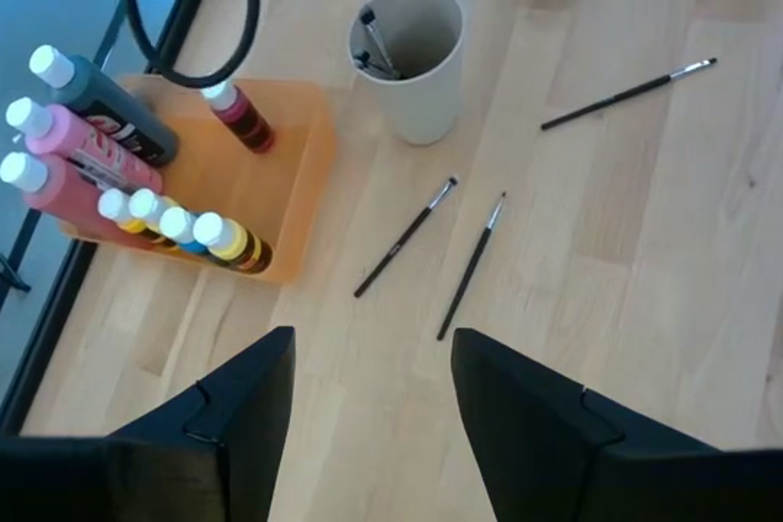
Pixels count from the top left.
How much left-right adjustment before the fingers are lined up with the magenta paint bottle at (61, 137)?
left by 0.243 metres
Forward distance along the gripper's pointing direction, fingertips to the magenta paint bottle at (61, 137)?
0.320 metres
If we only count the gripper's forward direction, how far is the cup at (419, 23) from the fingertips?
0.317 metres
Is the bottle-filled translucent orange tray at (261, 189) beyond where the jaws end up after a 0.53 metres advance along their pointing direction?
no
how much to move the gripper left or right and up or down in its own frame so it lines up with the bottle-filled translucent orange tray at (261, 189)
left by 0.082 metres, down by 0.037 metres
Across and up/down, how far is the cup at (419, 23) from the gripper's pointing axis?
right by 0.061 metres, up by 0.110 metres
